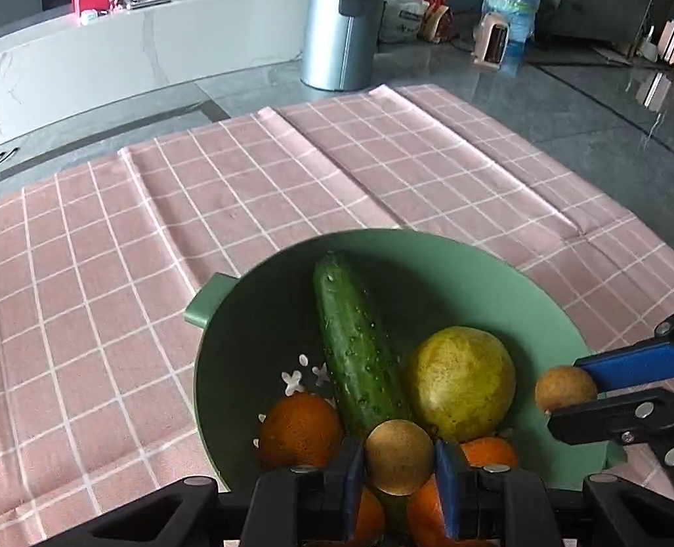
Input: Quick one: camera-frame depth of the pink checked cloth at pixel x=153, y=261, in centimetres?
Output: Around 37 centimetres.
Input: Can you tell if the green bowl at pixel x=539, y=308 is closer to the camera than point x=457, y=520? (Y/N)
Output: N
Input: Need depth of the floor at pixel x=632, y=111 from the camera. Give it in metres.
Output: The camera is 1.98 metres from the floor at pixel x=632, y=111.
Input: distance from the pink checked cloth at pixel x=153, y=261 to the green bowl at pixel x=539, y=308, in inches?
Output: Somewhere around 11 inches.
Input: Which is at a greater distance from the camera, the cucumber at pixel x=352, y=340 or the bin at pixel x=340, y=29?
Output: My answer is the bin.
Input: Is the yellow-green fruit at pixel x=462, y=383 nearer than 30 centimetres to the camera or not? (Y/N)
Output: Y
